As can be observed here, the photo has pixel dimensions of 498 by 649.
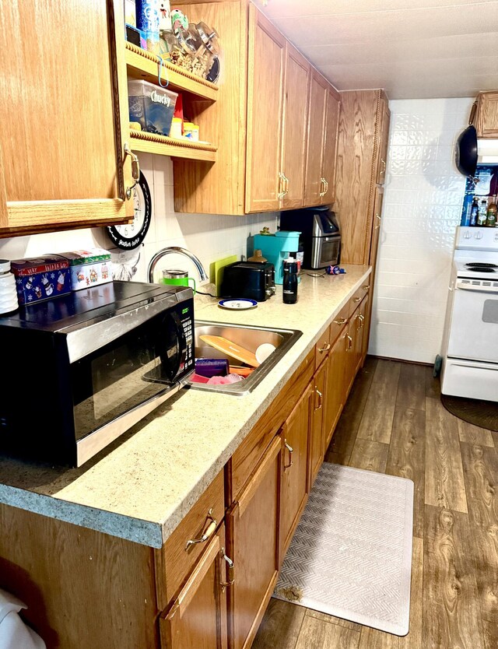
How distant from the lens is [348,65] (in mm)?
2818

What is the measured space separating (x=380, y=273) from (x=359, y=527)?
2526 mm

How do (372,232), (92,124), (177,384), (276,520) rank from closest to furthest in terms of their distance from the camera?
(92,124) < (177,384) < (276,520) < (372,232)

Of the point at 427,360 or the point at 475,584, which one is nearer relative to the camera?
the point at 475,584

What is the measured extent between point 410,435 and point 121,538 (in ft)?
8.35

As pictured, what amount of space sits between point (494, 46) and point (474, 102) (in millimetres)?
1386

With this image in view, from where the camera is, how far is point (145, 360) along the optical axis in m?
1.14

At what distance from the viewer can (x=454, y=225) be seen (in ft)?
13.0

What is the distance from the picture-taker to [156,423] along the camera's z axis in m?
1.16

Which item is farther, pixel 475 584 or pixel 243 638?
pixel 475 584

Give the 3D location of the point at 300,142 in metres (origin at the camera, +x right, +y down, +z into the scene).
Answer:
(0.28, -0.99, 2.65)

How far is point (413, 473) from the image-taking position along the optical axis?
2.65 meters

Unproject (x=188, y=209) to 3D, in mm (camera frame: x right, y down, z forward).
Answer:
(-256, -487, 2061)

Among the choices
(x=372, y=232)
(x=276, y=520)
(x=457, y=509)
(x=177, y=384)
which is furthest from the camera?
(x=372, y=232)

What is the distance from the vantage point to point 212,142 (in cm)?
193

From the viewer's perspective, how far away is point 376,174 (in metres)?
3.58

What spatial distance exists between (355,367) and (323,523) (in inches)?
57.7

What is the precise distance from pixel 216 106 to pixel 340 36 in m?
0.84

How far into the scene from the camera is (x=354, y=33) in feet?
7.32

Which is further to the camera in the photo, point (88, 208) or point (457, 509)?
point (457, 509)

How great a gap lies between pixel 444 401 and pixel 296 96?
7.75 feet

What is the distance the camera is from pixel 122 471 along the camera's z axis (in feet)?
3.16

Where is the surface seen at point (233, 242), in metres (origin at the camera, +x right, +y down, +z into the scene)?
(-0.09, -0.47, 2.79)
